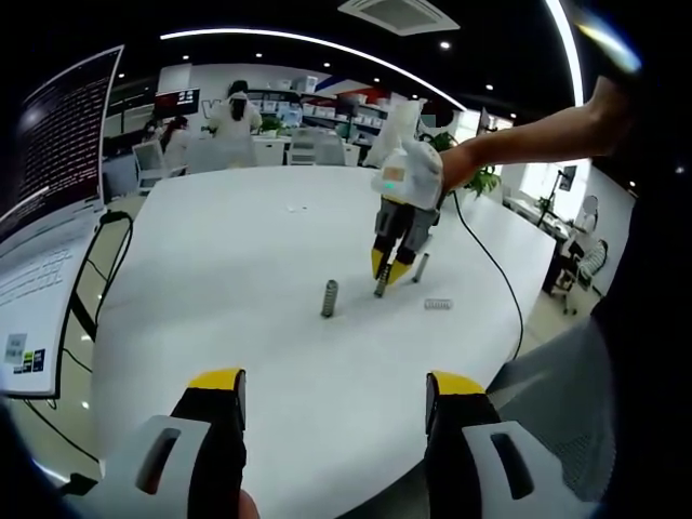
How far off is the surface at (429, 225) from the loose spring seen at (438, 305)? Use a full sentence.
=> The 3D distance between the loose spring seen at (438, 305) and the surface at (429, 225) comes to 0.153 m.
How far into the scene is the surface at (357, 282), counting from the camera? Use a full sentence.
=> Seen from the camera, the surface at (357, 282) lies at a depth of 0.383 m.
Please estimate how far the surface at (357, 377) lies from the surface at (335, 443). Use a full sentence.
=> In the real scene, the surface at (357, 377) and the surface at (335, 443) are separated by 0.083 m, point to point.
Depth check: which is nearer the camera, the loose spring seen at (438, 305) or the surface at (429, 225)? Use a full sentence.
=> The nearer to the camera, of the loose spring seen at (438, 305) and the surface at (429, 225), is the surface at (429, 225).
Compare the depth of the surface at (408, 253) and the surface at (335, 443); which is closer to the camera? Use a full sentence.
=> Of the surface at (408, 253) and the surface at (335, 443), the one in front from the camera's view is the surface at (335, 443).
checking depth order, the surface at (357, 377) or the surface at (148, 204) nearer the camera? Use a full sentence.
=> Comparing the surface at (357, 377) with the surface at (148, 204), the nearer to the camera is the surface at (357, 377).
How far into the scene is the surface at (303, 217), counting from the camera? Use a full sentence.
=> The surface at (303, 217) has a depth from the camera of 0.565 m.
What distance separates the surface at (357, 282) from the surface at (408, 253)? Reply in plain English.
=> Straight-line distance, the surface at (357, 282) to the surface at (408, 253): 0.113 m.
